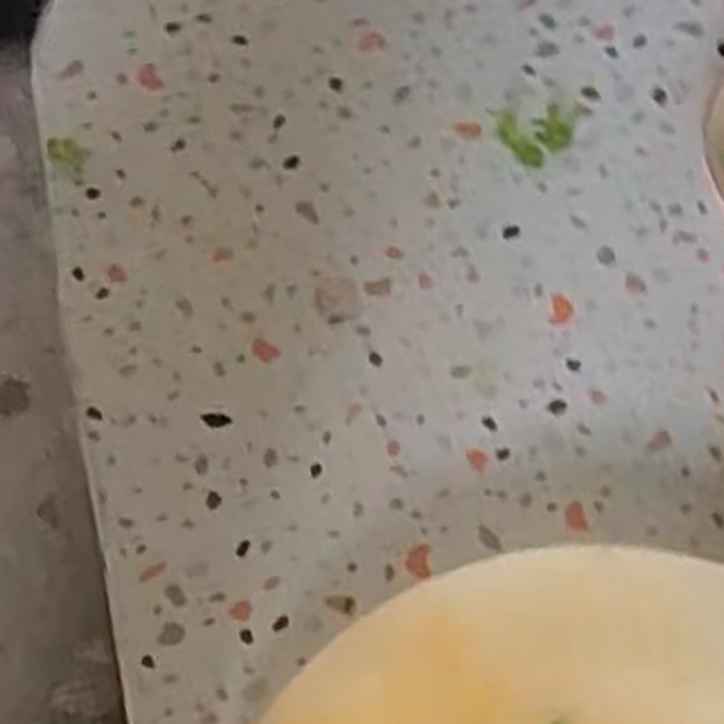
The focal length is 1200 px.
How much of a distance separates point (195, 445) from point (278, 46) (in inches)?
10.45

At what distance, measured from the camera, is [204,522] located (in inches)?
27.01

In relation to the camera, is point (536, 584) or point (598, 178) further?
point (598, 178)

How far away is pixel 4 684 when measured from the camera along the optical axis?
138.1cm

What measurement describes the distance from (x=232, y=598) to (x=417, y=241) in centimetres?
24.1

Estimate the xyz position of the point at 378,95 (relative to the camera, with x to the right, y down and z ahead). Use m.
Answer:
(0.011, -0.168, 0.770)

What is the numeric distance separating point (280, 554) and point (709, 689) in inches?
9.61

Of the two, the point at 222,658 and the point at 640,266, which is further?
the point at 640,266

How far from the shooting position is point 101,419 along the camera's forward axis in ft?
2.306

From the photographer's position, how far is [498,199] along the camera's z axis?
2.438 ft

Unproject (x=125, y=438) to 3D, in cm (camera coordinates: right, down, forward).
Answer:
(-13.8, 4.5, 70.2)

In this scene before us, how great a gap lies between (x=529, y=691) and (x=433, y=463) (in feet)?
0.500

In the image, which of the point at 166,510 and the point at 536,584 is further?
the point at 166,510

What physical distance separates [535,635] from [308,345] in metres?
0.224

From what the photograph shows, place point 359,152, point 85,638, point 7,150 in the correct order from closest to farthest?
point 359,152 < point 85,638 < point 7,150

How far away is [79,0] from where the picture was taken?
0.797m

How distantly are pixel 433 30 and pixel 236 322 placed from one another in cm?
23.2

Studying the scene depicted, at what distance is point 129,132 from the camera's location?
0.765 meters

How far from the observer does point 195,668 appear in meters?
0.658

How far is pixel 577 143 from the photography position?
2.475 feet

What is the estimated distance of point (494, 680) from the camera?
1.950 ft

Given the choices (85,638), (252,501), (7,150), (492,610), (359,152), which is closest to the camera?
(492,610)

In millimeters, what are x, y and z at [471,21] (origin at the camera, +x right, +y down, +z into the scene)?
(71, -219, 786)
